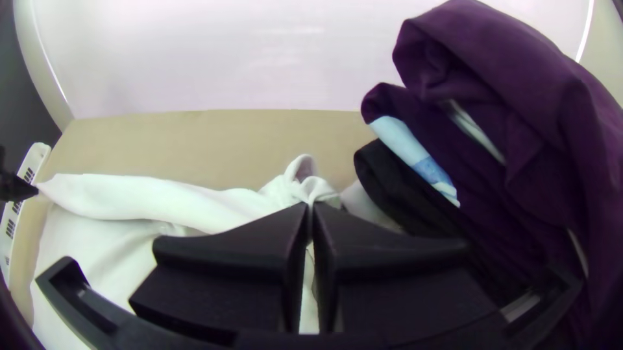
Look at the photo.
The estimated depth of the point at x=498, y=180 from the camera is 85 mm.
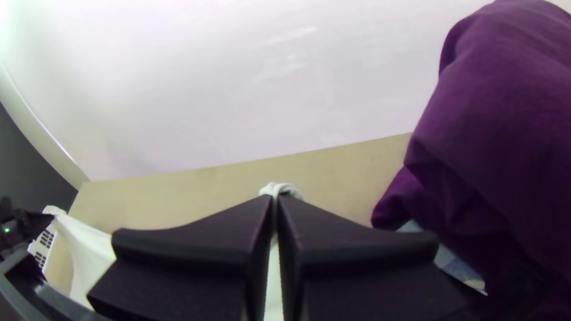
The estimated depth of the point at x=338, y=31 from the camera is 295 mm.
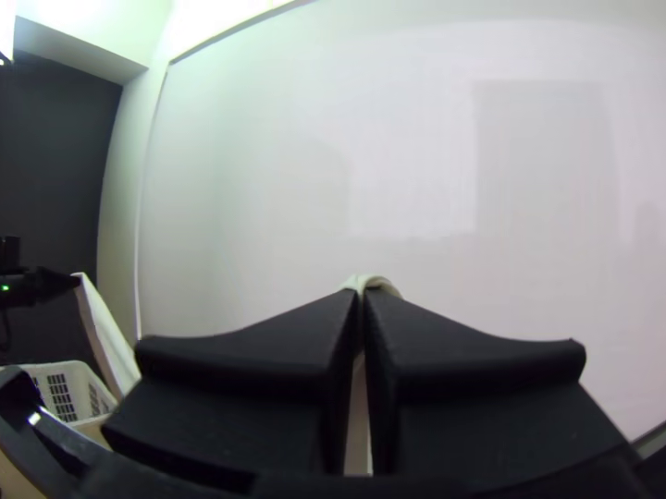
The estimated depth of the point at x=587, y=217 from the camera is 416 mm.
